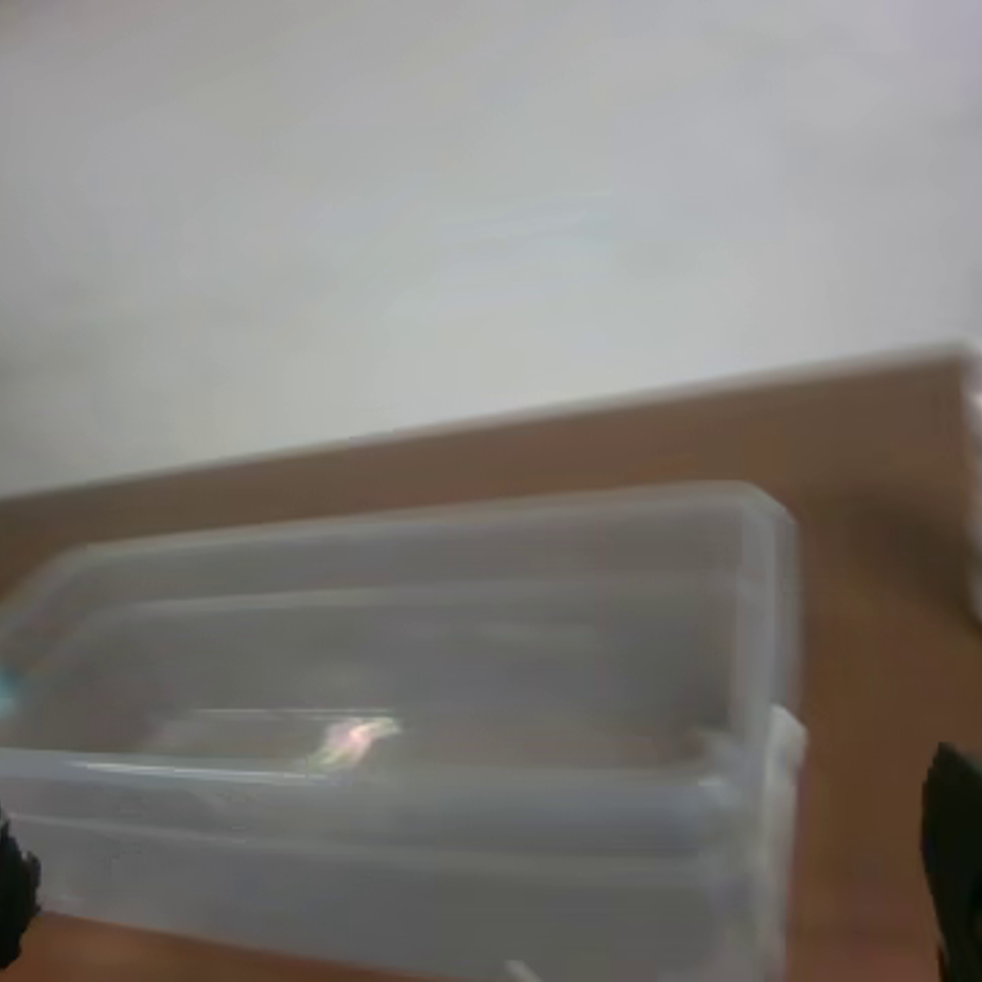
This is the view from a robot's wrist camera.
1. Forward distance along the approach axis, fingertips to the container @ [396, 740]?
Approx. 23.2 cm.
2. What lateral offset do the fingertips have to make up to be aligned with the container @ [396, 740]?
My estimate is 1.5 cm to the left.
